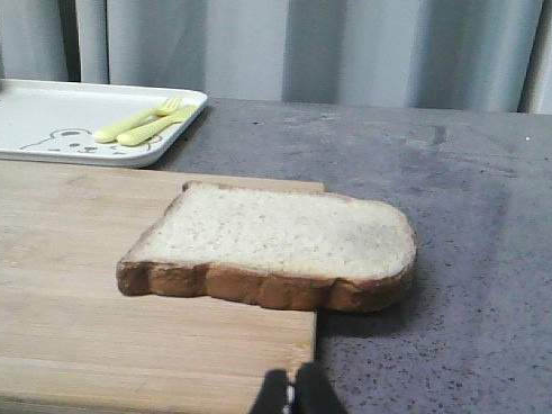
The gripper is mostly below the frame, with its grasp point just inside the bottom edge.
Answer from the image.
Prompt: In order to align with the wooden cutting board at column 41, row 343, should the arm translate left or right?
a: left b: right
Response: a

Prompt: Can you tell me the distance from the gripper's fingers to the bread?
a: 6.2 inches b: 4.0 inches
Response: a

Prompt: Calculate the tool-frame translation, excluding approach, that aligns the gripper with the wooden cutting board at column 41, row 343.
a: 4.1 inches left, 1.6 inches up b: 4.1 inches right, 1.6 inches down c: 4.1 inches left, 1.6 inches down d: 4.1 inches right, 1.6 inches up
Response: c

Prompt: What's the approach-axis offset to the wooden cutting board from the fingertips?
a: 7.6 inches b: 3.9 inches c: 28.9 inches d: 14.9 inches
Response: b

